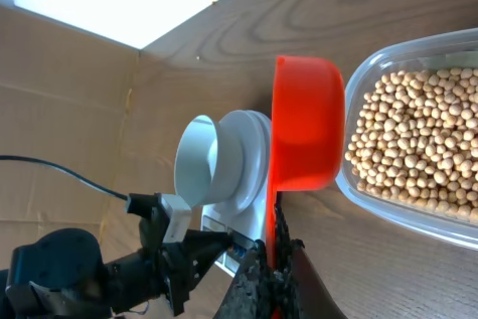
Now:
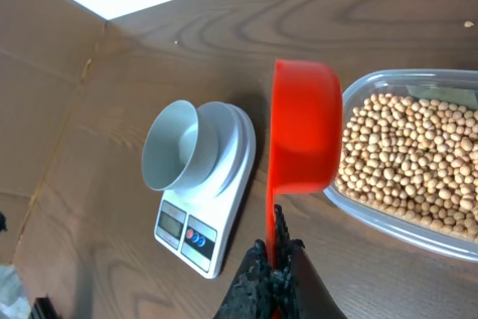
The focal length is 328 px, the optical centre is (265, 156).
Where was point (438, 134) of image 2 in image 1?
[465, 107]
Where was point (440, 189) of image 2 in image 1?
[476, 172]
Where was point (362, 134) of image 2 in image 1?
[377, 121]
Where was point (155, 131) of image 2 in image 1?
[183, 148]
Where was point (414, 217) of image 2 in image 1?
[448, 209]
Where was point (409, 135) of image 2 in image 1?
[430, 114]
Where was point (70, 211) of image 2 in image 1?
[132, 234]
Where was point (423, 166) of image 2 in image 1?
[451, 147]
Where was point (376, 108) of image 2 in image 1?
[389, 89]
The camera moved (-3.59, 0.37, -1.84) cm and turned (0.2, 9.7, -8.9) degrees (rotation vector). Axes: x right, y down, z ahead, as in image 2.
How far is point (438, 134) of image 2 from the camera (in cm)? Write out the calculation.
In image 1: (465, 107)
Lens distortion: small
Without the rotation = (465, 107) rotated by (-0.2, -9.7, 8.9) degrees = (400, 137)
Shift in x = 400 - 438 = -38 px
Pixels from centre = 400 - 265 = 135 px
Depth = (focal length × move right - pixels from centre × move ahead) / shift = (328 × (-3.59) - 135 × (-1.84)) / (-38) = (-1177.52 - (-248.4)) / (-38) = -929.12 / (-38) = 24.5 cm
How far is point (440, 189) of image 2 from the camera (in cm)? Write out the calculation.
In image 1: (476, 172)
Lens distortion: small
Without the rotation = (476, 172) rotated by (-0.2, -9.7, 8.9) degrees = (400, 197)
Shift in x = 400 - 440 = -40 px
Pixels from centre = 400 - 265 = 135 px
Depth = (focal length × move right - pixels from centre × move ahead) / shift = (328 × (-3.59) - 135 × (-1.84)) / (-40) = (-1177.52 - (-248.4)) / (-40) = -929.12 / (-40) = 23.2 cm
